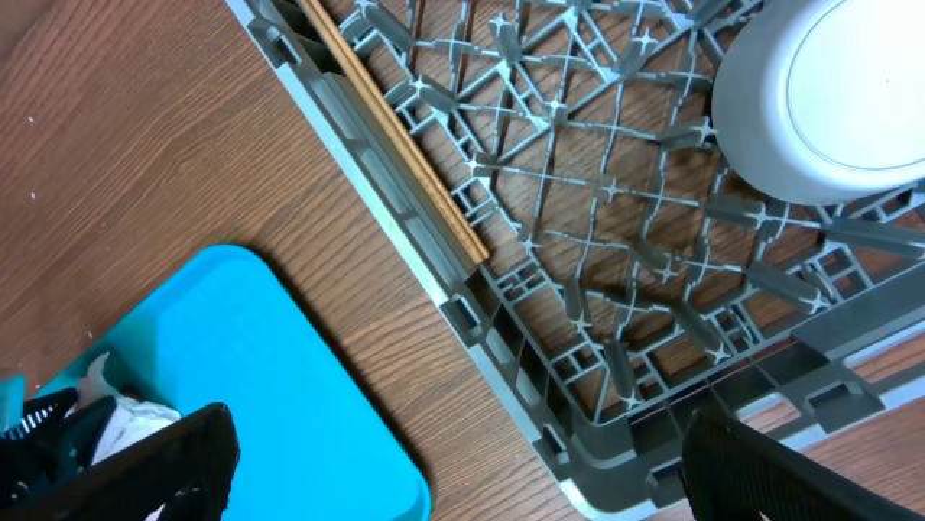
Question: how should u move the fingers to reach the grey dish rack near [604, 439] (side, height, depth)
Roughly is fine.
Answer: 101 millimetres right / 180 millimetres down / 174 millimetres forward

